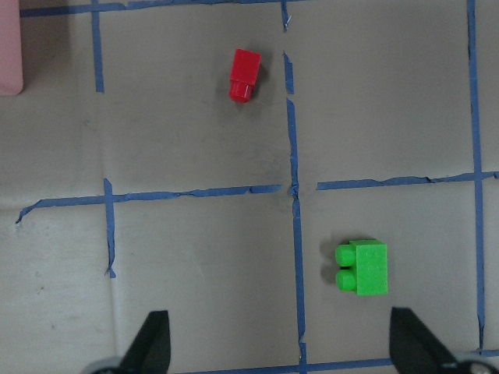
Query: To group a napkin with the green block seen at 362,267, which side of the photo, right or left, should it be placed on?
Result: Right.
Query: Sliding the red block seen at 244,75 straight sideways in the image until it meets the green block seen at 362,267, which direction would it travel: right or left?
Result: Right.
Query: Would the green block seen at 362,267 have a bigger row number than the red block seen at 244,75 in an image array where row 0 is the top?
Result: Yes.
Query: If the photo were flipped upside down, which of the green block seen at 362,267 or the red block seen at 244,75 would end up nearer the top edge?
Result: The green block.
